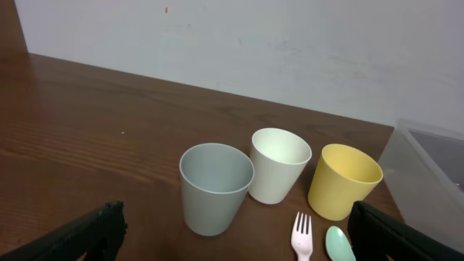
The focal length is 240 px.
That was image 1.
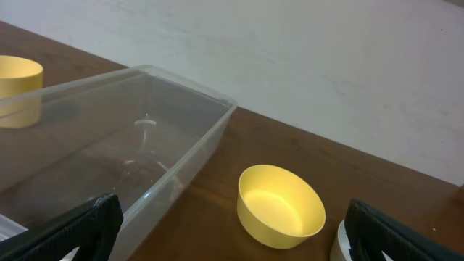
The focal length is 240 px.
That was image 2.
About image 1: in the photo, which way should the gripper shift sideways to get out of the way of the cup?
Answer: left
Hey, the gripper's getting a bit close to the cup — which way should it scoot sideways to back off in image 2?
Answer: right
